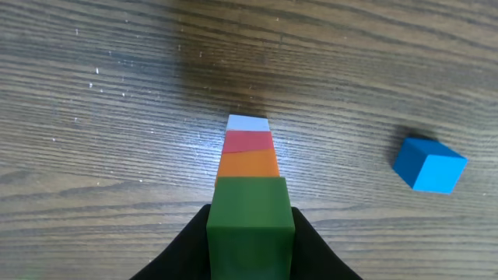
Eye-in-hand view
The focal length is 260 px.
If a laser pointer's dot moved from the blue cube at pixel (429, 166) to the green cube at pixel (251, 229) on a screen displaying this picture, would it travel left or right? left
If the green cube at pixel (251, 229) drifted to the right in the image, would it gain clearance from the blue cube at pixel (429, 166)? no
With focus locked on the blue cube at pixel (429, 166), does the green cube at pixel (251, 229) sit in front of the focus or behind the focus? in front of the focus
